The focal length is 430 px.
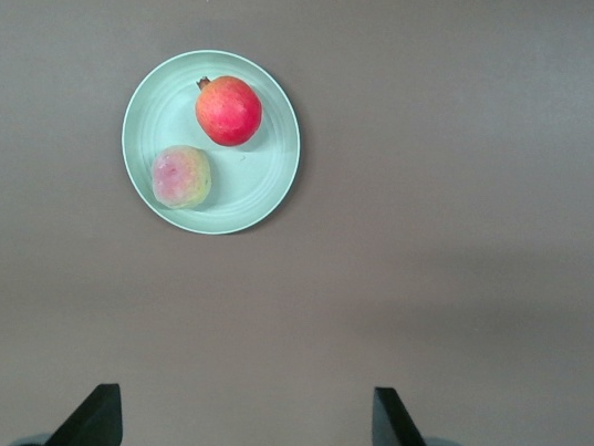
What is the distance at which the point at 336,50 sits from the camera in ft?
1.77

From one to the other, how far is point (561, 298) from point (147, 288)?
22.41 inches

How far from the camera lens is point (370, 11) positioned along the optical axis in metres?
0.53

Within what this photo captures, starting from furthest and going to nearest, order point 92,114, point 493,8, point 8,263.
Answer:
point 8,263
point 92,114
point 493,8

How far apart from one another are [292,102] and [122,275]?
1.102 feet

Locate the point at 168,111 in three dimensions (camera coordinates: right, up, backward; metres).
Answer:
(-0.165, 0.143, -0.549)

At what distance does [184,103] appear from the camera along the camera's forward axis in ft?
1.80

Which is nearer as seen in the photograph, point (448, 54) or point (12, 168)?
point (448, 54)

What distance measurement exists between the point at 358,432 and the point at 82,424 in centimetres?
59.0

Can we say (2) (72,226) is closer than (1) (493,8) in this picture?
No

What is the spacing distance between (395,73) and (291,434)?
1.730 feet

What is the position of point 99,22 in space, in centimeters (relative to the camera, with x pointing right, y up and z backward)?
(-25.2, 25.5, -54.1)

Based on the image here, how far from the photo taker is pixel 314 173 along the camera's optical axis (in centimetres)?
56.5

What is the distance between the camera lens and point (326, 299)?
593 millimetres

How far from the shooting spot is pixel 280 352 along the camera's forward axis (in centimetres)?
60.8

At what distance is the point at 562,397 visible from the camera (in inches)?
23.89

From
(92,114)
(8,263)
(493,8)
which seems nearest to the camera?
(493,8)

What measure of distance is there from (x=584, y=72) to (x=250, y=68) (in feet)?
1.32

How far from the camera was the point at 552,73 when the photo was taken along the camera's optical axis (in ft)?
1.76

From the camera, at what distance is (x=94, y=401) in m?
0.13

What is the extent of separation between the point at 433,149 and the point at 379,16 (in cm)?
17.5

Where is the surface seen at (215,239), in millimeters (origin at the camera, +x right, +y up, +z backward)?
(-113, -23, -584)

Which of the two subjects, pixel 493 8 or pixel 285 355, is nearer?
pixel 493 8
